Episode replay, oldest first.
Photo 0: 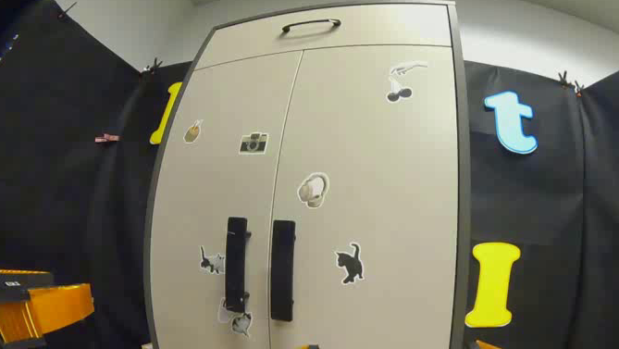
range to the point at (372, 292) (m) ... 0.33
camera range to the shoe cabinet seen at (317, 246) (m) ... 0.37
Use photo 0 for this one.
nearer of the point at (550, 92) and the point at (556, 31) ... point at (550, 92)
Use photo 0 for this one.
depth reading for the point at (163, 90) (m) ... 1.33
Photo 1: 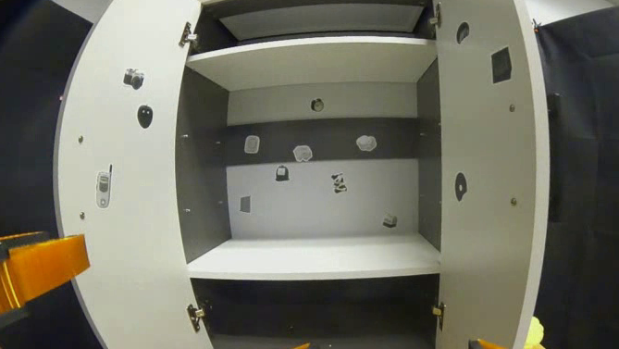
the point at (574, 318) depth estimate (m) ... 0.63
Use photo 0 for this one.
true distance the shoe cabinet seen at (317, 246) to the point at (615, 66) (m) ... 1.73
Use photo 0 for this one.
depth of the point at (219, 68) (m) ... 0.53
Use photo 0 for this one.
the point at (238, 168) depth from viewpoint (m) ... 0.45
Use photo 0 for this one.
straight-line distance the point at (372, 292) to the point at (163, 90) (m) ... 1.47
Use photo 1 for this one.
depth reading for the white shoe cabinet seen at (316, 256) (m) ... 0.55
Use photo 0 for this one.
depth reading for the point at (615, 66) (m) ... 0.80
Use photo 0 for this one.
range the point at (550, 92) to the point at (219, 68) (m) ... 1.09
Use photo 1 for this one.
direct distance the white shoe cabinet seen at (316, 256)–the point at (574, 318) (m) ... 1.02
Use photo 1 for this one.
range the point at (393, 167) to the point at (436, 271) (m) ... 0.35
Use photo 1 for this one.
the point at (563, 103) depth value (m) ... 0.78
